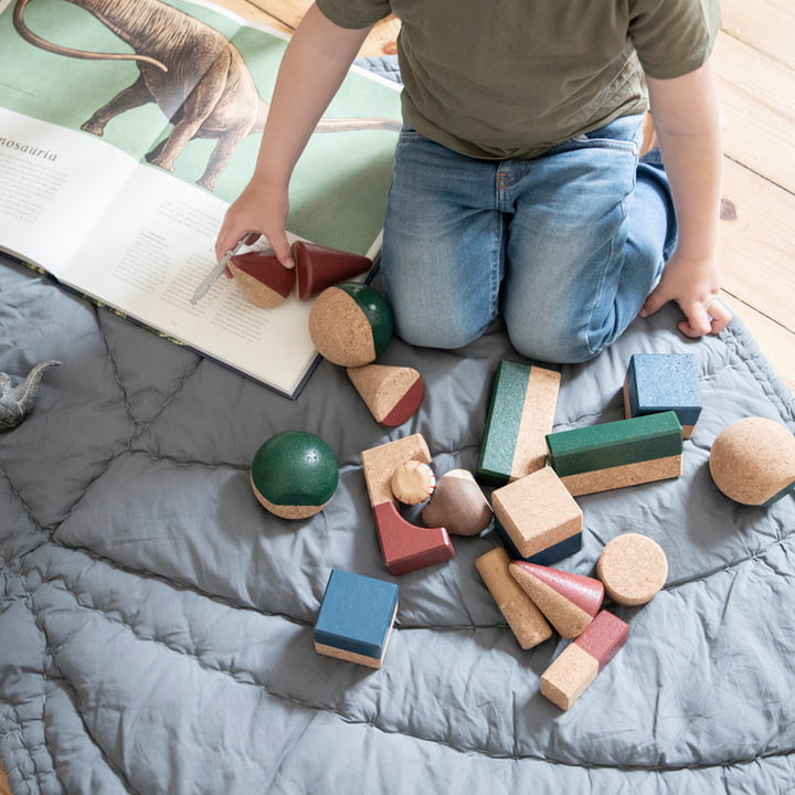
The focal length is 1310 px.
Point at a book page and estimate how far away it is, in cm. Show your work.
Pixel: (172, 274)
Edges: (106, 214), (303, 375)
Span in pixels = sqrt((303 - 106)**2 + (375 - 214)**2) = 254 px
Actual span ~ 26.1 cm
Distance from the camera = focal length * actual span / span in pixels = 1310 * 26.1 / 254 = 134.6 cm
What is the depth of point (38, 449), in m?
1.285
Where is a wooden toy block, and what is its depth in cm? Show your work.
Pixel: (617, 453)
Edges: (550, 464), (681, 442)
Span in pixels = sqrt((681 - 550)**2 + (464 - 442)**2) = 133 px
Actual span ~ 12.5 cm
Distance from the camera = focal length * actual span / span in pixels = 1310 * 12.5 / 133 = 123.1 cm
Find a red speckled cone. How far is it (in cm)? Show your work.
Pixel: (561, 595)
Edges: (510, 564), (593, 616)
Span in pixels = sqrt((593 - 510)**2 + (616 - 564)**2) = 98 px
Actual span ~ 8.8 cm
Distance from the camera = focal length * actual span / span in pixels = 1310 * 8.8 / 98 = 117.6 cm
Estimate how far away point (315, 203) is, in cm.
139.5
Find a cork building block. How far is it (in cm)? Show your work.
Pixel: (388, 515)
Edges: (384, 444), (416, 569)
Span in pixels = sqrt((416 - 384)**2 + (569 - 444)**2) = 129 px
Actual span ~ 12.0 cm
Distance from the camera = focal length * actual span / span in pixels = 1310 * 12.0 / 129 = 121.9 cm
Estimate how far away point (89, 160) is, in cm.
140.0
